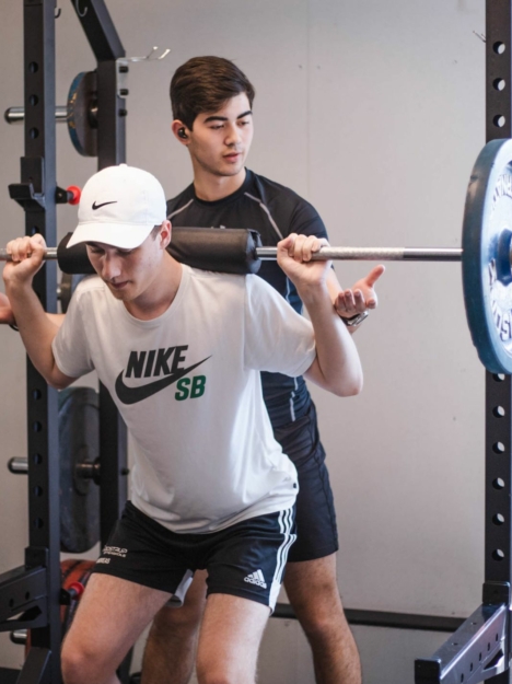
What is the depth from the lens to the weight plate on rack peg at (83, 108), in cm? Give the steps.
Opposite edges: (82, 72), (83, 156)
Actual size parallel to the image plane ~ 25.9 cm
Size in pixels = sqrt((83 - 82)**2 + (156 - 72)**2) = 84 px
Focal length ~ 1070 px
Depth = focal length * actual size / size in pixels = 1070 * 25.9 / 84 = 329.9 cm
